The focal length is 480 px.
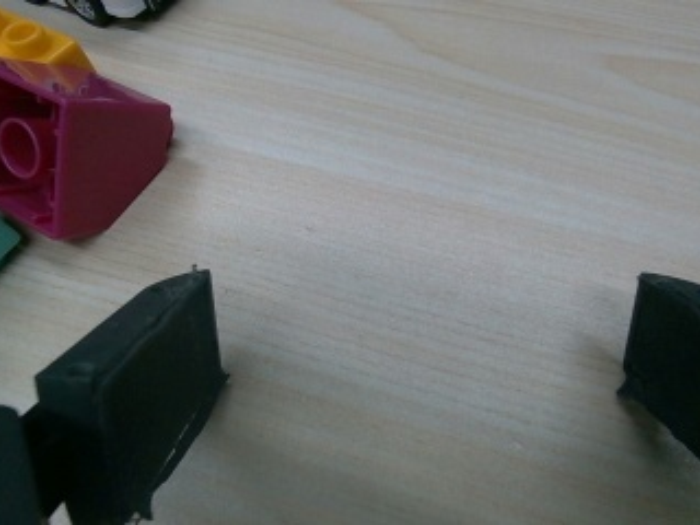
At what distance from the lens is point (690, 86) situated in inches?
5.26

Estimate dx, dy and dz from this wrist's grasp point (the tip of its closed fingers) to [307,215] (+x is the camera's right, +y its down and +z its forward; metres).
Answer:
(-0.026, -0.018, 0.008)

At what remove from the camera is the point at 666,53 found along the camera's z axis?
0.14m

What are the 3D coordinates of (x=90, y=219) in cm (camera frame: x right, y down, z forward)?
(-6.1, -1.0, 11.6)

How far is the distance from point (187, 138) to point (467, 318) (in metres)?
0.09

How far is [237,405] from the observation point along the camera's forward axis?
98mm

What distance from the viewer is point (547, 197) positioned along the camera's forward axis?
0.12 m

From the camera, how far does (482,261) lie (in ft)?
0.36

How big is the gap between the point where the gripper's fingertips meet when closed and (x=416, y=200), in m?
0.02

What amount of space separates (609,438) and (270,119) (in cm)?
11.5

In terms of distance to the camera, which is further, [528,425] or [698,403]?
[528,425]

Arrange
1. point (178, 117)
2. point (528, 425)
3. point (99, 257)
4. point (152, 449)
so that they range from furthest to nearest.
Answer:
point (178, 117)
point (99, 257)
point (528, 425)
point (152, 449)

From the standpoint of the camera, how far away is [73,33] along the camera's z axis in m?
0.16

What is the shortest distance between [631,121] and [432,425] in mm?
102

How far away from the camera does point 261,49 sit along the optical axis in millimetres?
151

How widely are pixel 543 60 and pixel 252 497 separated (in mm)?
142

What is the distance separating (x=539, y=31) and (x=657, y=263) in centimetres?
8.6

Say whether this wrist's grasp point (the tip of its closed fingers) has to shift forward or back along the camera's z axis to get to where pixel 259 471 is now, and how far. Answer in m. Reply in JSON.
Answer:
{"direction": "back", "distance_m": 0.020}

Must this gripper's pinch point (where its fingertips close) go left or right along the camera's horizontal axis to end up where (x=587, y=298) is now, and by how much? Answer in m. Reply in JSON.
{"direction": "right", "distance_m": 0.038}

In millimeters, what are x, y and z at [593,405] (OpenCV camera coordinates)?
(50, 29, 93)

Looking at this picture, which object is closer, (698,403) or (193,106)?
(698,403)

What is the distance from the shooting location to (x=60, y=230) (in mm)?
109

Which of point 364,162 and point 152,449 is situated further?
point 364,162

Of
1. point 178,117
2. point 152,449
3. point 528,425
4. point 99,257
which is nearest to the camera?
point 152,449

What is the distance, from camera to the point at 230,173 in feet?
0.42

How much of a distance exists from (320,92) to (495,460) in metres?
0.11

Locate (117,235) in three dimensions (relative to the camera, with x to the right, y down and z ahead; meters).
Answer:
(-0.057, -0.007, 0.120)
